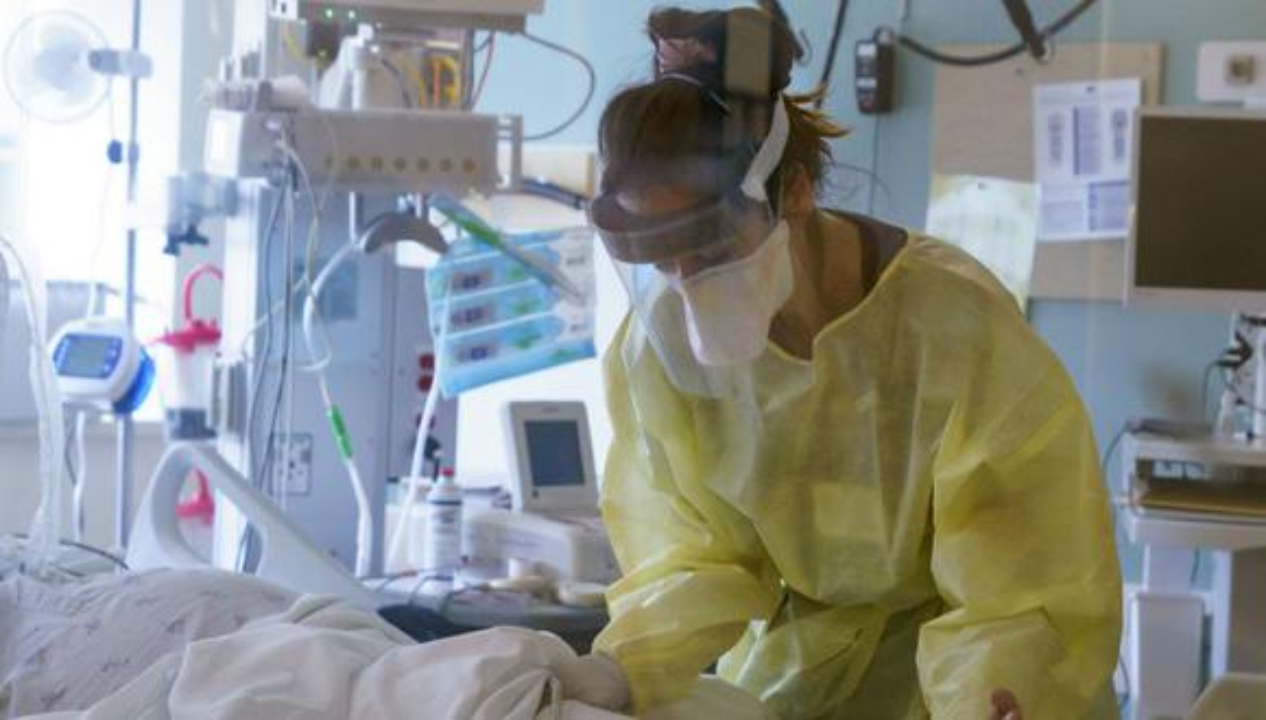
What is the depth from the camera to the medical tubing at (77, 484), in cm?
371.5
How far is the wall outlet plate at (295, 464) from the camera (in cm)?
316.6
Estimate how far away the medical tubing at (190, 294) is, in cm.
409.8
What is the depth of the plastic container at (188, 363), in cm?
364.8
